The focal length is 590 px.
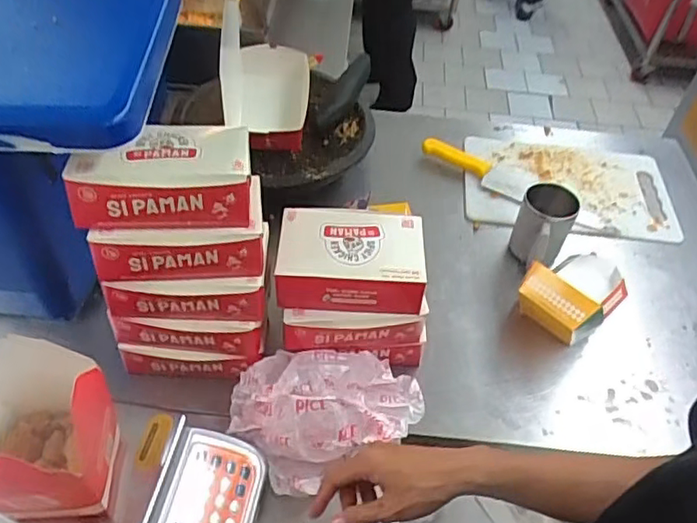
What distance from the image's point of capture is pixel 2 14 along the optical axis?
574mm

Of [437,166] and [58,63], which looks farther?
[437,166]

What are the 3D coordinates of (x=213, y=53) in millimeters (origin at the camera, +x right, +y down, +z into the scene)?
(-263, -405, 1149)

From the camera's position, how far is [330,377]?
2.363ft

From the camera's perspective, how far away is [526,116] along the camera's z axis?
2.468 metres

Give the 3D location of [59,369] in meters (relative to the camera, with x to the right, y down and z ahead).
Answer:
(-0.240, 0.090, 0.493)

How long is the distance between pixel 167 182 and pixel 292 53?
52.9 centimetres

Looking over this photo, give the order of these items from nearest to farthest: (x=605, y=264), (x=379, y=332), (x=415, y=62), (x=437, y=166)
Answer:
1. (x=379, y=332)
2. (x=605, y=264)
3. (x=437, y=166)
4. (x=415, y=62)

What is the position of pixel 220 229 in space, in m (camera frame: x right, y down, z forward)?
(-0.129, -0.032, 0.596)

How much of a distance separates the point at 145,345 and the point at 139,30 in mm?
351

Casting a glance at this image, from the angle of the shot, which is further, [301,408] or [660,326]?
[660,326]

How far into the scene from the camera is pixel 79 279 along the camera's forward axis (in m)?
0.742

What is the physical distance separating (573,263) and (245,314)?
508 millimetres

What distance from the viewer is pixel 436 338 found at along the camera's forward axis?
0.813m

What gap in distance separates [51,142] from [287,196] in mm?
465

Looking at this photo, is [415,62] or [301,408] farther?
[415,62]

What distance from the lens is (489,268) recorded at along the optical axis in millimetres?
932

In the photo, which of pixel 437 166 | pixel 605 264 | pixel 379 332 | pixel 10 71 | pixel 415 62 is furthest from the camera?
pixel 415 62

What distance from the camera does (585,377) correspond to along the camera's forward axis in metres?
0.799

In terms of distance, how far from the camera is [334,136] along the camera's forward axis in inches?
40.52

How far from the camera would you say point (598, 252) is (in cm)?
93.2

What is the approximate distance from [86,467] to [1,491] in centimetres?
6.1

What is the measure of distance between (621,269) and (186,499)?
27.63 inches
